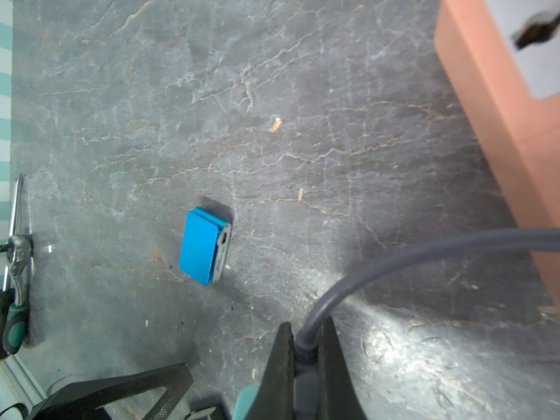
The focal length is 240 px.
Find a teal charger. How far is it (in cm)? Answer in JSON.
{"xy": [207, 230], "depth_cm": 14.9}
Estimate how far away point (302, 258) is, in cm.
13.7
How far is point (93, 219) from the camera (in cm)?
23.0
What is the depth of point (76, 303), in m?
0.256
